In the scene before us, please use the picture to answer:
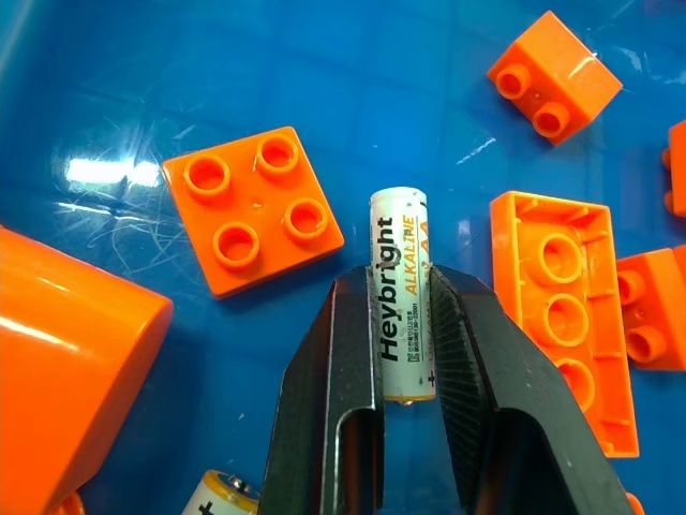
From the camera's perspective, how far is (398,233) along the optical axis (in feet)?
0.33

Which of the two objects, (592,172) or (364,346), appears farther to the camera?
(592,172)

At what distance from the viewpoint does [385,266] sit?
10.0cm

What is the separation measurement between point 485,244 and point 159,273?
0.09 metres

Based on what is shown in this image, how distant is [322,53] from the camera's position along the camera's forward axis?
0.13 meters

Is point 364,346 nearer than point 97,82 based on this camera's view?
Yes

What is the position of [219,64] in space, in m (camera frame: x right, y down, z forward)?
(-0.034, -0.055, 0.121)

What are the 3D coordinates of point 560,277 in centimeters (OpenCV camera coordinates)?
(6.1, 0.5, 11.4)

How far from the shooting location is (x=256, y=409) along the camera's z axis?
3.89 inches

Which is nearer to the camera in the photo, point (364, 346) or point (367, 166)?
point (364, 346)

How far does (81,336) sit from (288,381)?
3.3 centimetres

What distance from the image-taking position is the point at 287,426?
6.1 cm

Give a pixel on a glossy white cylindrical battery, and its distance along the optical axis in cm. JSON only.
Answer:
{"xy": [400, 288], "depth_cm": 9.9}

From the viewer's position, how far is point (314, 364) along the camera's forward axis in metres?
0.07

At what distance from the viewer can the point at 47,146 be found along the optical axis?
102 mm

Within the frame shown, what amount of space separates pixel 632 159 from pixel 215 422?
0.543 feet

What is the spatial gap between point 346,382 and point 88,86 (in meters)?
0.10

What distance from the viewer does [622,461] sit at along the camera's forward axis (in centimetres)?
11.9
